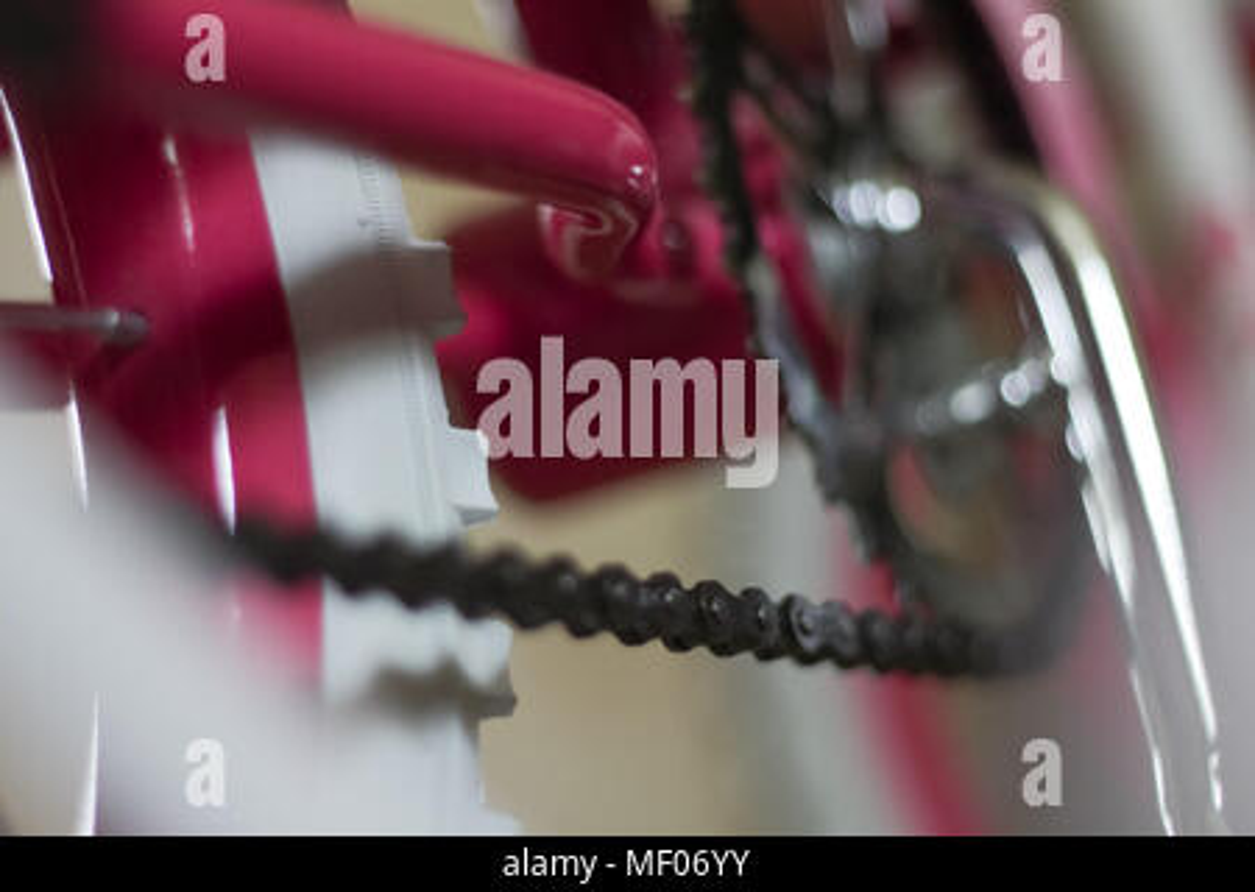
The bicycle chain at (634,603) measures 10 millimetres across.
The camera is separated from the bicycle chain at (634,603) by 342 millimetres.
